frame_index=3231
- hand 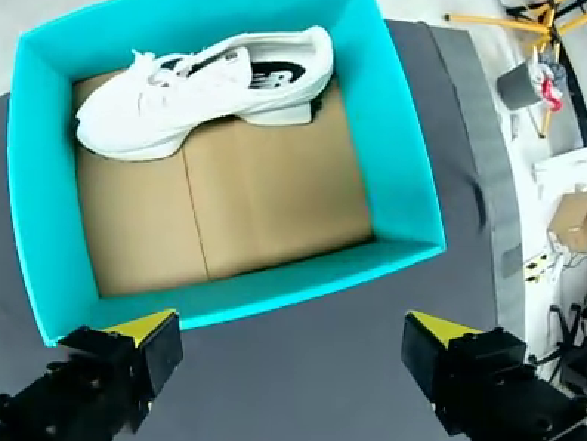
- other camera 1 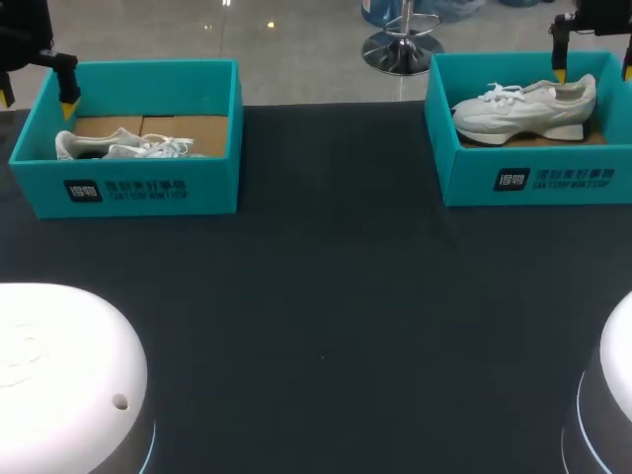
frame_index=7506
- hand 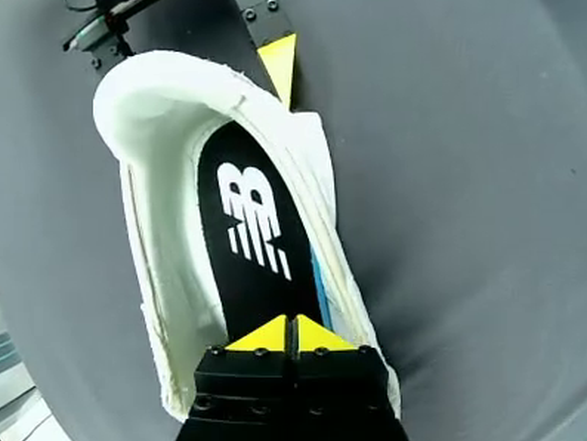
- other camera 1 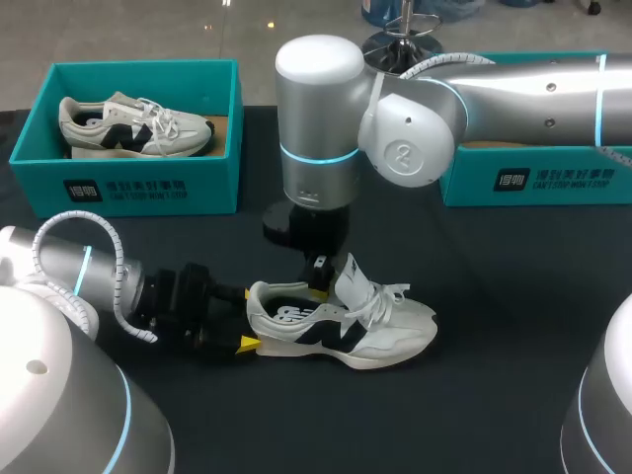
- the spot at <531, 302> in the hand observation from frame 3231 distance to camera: 57 in
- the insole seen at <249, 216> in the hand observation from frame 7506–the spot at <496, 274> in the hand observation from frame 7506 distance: 6 in
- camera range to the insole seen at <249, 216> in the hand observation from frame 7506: 5 in
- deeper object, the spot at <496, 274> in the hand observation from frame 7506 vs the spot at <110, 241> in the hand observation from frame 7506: The spot at <110, 241> in the hand observation from frame 7506
